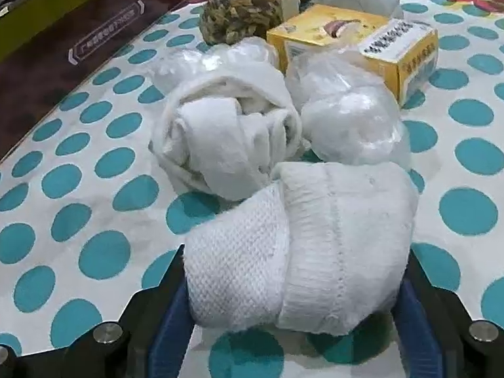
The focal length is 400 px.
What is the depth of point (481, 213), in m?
0.147
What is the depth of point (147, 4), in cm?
34.4
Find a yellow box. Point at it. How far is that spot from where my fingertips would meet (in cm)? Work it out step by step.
Where the fingertips would meet: at (296, 261), depth ≈ 12.9 cm
Yellow box: at (398, 50), depth ≈ 19.4 cm
Ahead = object depth - fingertip depth = 19.4 - 12.9 = 6.5 cm
Right of the fingertips ≈ 5.2 cm
Down from the fingertips ≈ -8.7 cm
Straight-line distance = √(ahead² + right² + down²) = √(6.5² + 5.2² + (-8.7)²) = 12.0 cm
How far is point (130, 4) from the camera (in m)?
0.322
